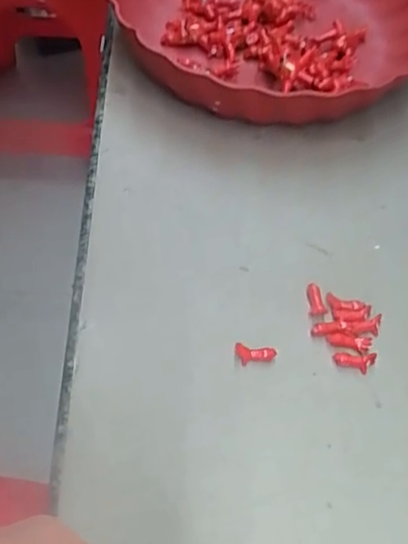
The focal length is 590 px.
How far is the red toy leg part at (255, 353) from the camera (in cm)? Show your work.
Opposite edges: (234, 351), (275, 358)
True size ≈ 2.3 cm
Apparent size = √((275 − 234)² + (358 − 351)²) = 42 px
Distance = focal length × true size / apparent size = 590 × 2.3 / 42 = 32.3 cm
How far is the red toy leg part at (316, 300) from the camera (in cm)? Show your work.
Opposite edges: (312, 282), (319, 317)
True size ≈ 2.0 cm
Apparent size = √((319 − 312)² + (317 − 282)²) = 36 px
Distance = focal length × true size / apparent size = 590 × 2.0 / 36 = 32.8 cm
